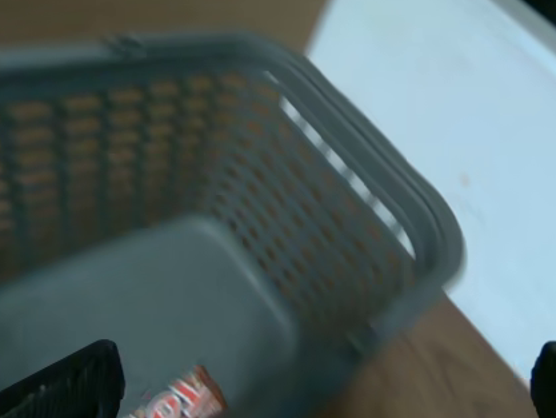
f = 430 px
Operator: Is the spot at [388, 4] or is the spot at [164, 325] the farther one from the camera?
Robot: the spot at [388, 4]
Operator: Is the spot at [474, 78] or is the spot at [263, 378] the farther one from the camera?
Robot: the spot at [474, 78]
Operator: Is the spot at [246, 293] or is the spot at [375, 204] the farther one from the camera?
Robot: the spot at [246, 293]
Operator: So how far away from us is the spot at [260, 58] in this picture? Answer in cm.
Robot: approx. 42.3cm
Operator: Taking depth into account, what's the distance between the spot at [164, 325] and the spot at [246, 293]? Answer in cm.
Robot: approx. 10.1cm
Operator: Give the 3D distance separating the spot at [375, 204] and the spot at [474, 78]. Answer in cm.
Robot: approx. 28.9cm
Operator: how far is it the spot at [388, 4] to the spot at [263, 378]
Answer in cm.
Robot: approx. 53.2cm
